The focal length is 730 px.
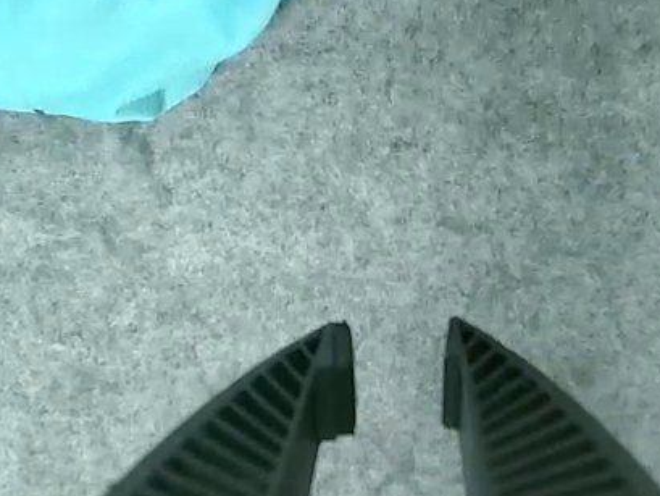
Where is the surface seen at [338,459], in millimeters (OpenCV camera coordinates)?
(3, 66, 232)

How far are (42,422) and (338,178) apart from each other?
11.8 centimetres

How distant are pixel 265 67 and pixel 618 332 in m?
0.134

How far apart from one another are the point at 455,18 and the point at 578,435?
0.486ft

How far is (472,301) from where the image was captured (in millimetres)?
222

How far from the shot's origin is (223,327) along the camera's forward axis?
0.747 feet

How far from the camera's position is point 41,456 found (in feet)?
0.778

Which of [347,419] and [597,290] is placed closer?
[347,419]

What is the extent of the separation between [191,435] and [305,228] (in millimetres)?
123

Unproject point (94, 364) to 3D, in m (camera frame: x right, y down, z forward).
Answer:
(-0.071, 0.035, 0.232)

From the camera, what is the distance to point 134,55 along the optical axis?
0.631ft

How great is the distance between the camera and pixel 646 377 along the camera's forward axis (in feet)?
0.729

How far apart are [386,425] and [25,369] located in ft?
0.365

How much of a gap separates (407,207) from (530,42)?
0.199ft

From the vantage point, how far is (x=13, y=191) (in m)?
0.225

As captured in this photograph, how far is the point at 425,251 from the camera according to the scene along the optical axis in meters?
0.220

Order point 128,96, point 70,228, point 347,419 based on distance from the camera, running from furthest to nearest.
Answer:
point 70,228, point 128,96, point 347,419

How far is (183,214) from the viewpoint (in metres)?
0.223

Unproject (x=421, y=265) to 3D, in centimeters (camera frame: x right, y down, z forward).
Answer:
(2.8, 0.5, 22.1)

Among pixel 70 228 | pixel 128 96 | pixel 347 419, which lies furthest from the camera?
pixel 70 228

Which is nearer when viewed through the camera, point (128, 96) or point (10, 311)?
point (128, 96)

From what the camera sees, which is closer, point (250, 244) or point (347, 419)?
point (347, 419)

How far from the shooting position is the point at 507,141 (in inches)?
8.43
